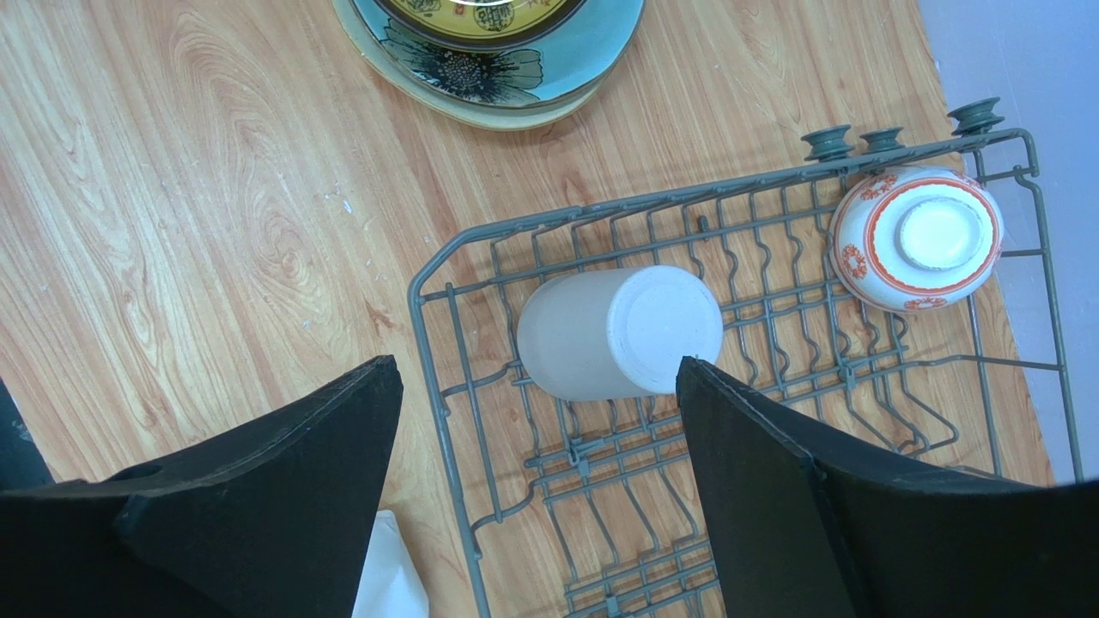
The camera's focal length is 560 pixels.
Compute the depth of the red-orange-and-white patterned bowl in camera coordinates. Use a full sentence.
In camera coordinates, the red-orange-and-white patterned bowl has a depth of 36.8 cm.
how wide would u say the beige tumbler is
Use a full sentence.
The breadth of the beige tumbler is about 6.4 cm.
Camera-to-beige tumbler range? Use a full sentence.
The beige tumbler sits 25.2 cm from the camera.
